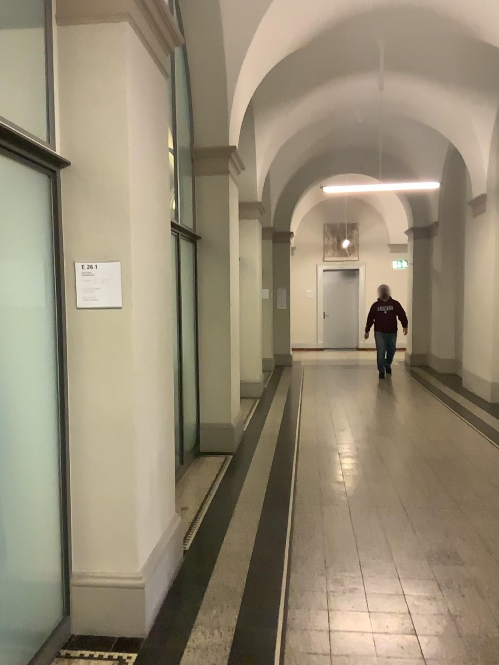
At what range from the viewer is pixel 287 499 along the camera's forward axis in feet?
15.9

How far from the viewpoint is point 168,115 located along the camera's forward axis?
3.53 meters

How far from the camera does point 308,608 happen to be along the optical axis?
3.17 metres

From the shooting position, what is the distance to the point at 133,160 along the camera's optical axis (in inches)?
113

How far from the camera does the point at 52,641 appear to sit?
9.04ft

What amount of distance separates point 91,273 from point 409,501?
3.11 metres

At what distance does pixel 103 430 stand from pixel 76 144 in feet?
4.28

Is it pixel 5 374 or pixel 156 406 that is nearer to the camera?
pixel 5 374

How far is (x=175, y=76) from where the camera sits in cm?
352

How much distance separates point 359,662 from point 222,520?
6.02 ft

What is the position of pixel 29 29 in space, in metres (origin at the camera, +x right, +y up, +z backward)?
(-0.87, 1.19, -2.50)

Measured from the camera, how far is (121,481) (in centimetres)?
293

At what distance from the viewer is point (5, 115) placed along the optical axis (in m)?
2.81

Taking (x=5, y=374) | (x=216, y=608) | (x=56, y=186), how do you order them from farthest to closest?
(x=216, y=608)
(x=56, y=186)
(x=5, y=374)

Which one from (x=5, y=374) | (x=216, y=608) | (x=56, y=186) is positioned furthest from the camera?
(x=216, y=608)

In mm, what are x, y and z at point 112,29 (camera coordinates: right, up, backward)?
(-602, 1332, -2797)

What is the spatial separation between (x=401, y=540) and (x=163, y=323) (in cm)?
209

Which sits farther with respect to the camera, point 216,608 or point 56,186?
point 216,608

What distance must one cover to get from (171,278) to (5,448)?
1502 millimetres

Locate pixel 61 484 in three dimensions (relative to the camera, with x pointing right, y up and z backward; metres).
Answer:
(-0.88, -0.71, -2.95)

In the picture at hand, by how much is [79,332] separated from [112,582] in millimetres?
1174

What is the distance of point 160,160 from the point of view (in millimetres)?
3429
